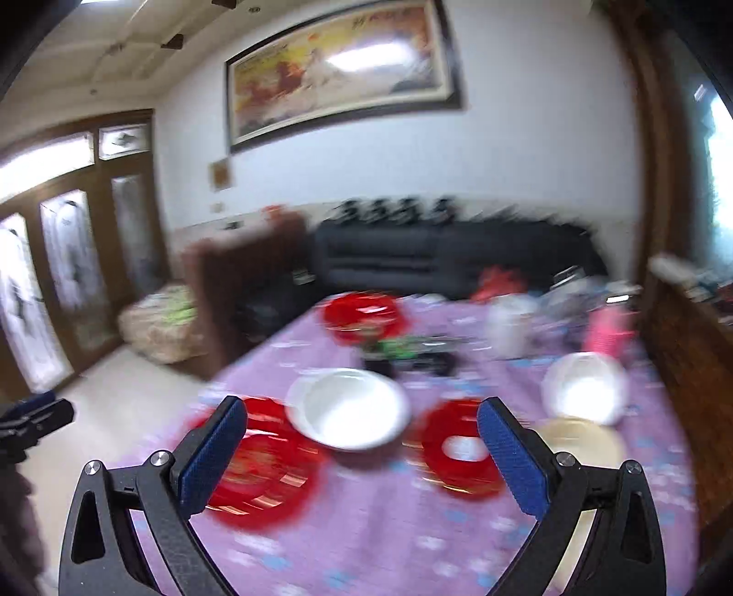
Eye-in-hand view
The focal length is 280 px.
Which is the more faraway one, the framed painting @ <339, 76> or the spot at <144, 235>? The spot at <144, 235>
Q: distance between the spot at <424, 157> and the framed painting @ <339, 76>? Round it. Around 0.8 meters
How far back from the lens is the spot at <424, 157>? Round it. Around 1.5 meters
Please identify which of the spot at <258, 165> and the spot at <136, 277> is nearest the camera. The spot at <258, 165>
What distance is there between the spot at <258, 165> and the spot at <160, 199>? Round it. Around 1.6 meters
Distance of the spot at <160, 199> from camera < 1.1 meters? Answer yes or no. No
